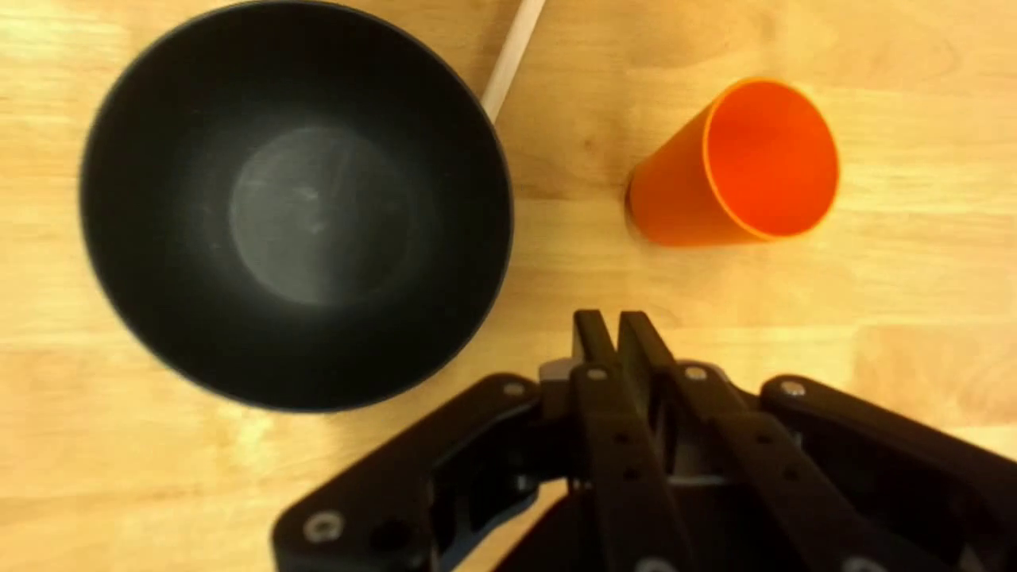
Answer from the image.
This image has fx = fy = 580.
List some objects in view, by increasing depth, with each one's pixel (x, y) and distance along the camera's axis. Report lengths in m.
1. orange cup: [760, 162], 0.296 m
2. black bowl: [299, 205], 0.302 m
3. wooden stick: [521, 29], 0.307 m

